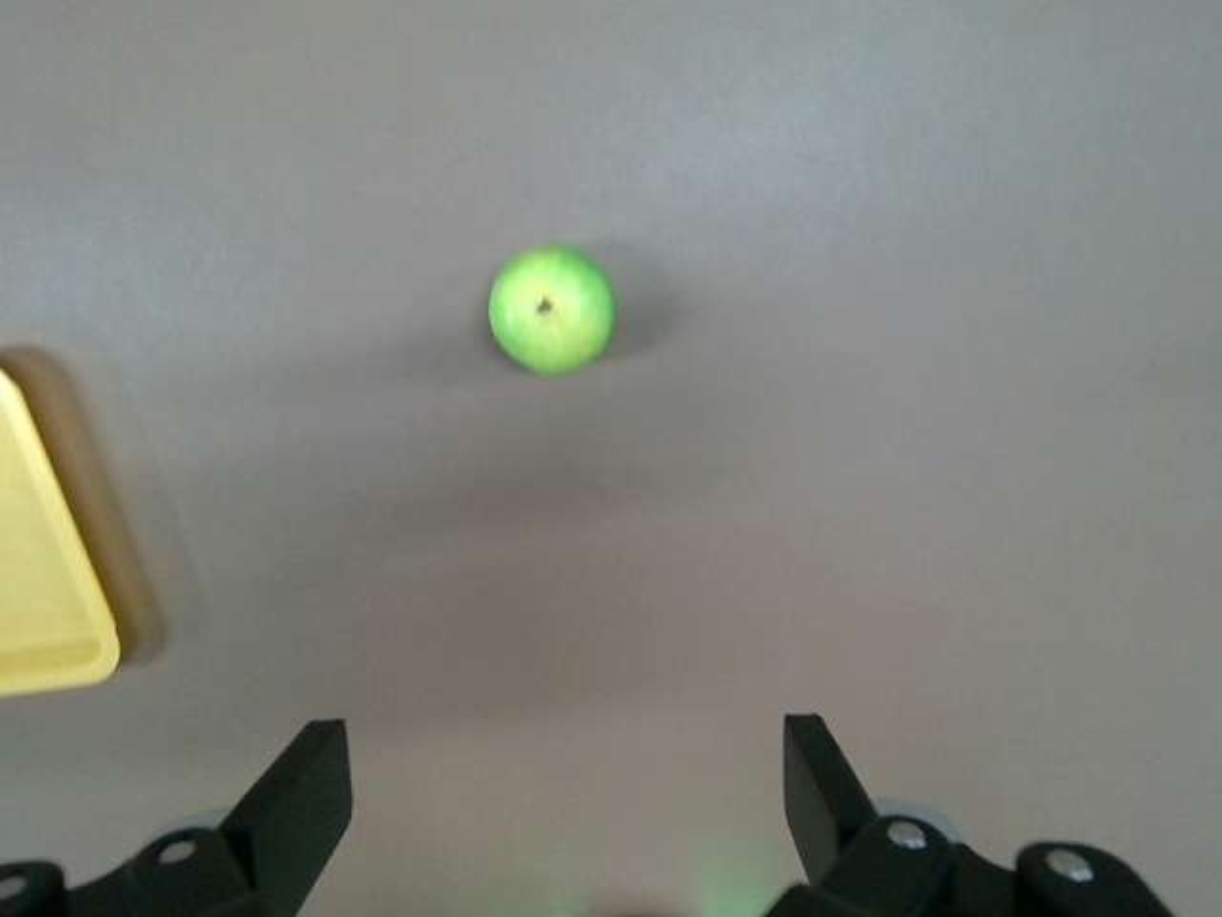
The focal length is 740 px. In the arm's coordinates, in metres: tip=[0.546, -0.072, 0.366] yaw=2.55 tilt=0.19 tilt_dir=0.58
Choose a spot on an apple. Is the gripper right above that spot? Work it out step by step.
Apple: pixel (548, 304)
Where the gripper would land: (632, 396)
Gap right in the image ≈ -0.047 m
Gap up in the image ≈ 0.068 m
Image right, in the arm's axes = (cos(yaw), sin(yaw)) = (cos(2.55), sin(2.55)) = (-0.830, 0.558)
Image up, in the arm's axes = (-sin(yaw), cos(yaw)) = (-0.558, -0.830)
Move = gap right * image right + gap up * image up = -0.047 * (-0.830, 0.558) + 0.068 * (-0.558, -0.830) = (0.001, -0.083) m
New position = tip + move = (0.546, -0.072) + (0.001, -0.083) = (0.547, -0.155) m
Length of the move = sqrt(0.001^2 + (-0.083)^2) = 0.083 m
Lined up (within 0.02 m)? 0.083 >= 0.02, so no
